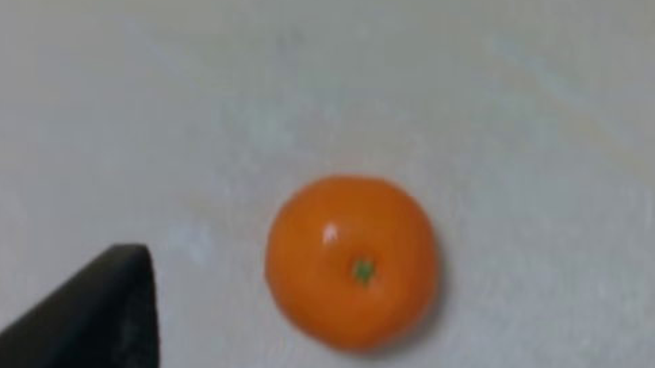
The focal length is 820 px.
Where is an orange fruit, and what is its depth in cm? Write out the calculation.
Location: (352, 257)
Edge pixels: (351, 176), (351, 349)
Size in the image = 349 - 176 = 173 px
True size ~ 7.1 cm
Depth = focal length * true size / size in the image = 820 * 7.1 / 173 = 33.7 cm
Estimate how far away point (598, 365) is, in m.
0.41
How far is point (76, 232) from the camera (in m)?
0.37
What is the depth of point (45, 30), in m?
0.36
